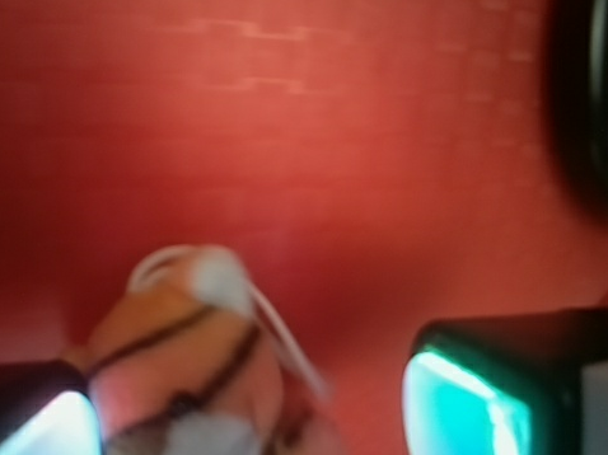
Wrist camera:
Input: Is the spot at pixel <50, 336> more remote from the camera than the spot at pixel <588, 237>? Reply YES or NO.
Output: NO
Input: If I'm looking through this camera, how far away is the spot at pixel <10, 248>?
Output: Approx. 0.068 m
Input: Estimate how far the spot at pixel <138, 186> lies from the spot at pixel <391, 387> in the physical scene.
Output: Approx. 0.081 m
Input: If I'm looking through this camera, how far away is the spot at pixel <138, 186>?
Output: Approx. 0.073 m
